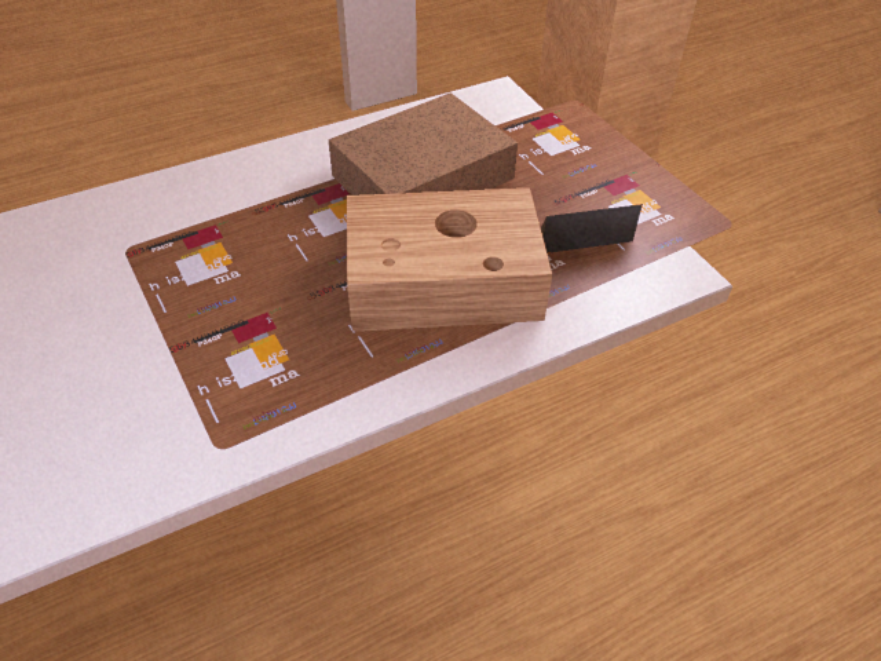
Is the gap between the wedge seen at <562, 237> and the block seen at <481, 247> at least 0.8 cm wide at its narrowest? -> yes
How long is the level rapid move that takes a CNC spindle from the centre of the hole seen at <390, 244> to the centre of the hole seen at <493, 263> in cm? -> 11.6
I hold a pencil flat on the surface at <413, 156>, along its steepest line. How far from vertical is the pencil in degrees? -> 90
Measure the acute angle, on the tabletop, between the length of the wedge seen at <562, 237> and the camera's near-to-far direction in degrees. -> 77
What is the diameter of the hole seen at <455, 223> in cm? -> 4.9
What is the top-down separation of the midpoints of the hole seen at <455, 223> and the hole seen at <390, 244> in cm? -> 8.2
